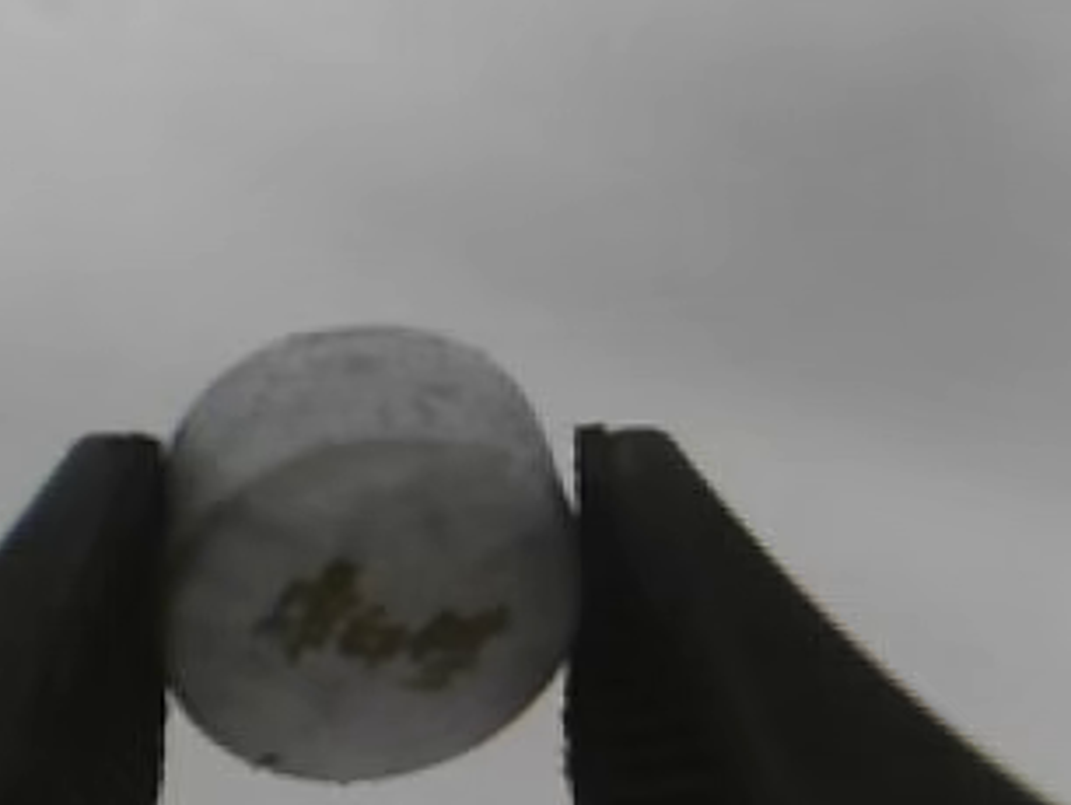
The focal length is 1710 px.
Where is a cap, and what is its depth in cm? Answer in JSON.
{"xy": [369, 551], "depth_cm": 10.8}
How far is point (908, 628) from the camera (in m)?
0.268
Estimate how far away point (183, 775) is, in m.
0.277
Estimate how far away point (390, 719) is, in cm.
11.4
